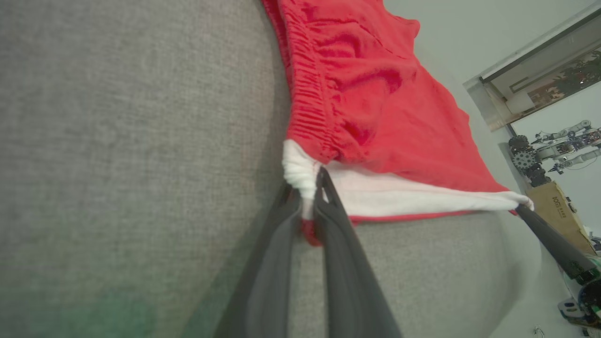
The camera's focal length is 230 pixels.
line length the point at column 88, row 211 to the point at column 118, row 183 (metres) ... 0.011
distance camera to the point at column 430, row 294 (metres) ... 0.147
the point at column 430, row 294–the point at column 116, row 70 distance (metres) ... 0.204
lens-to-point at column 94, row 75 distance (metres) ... 0.075
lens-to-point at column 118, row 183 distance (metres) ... 0.070
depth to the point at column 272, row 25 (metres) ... 0.139
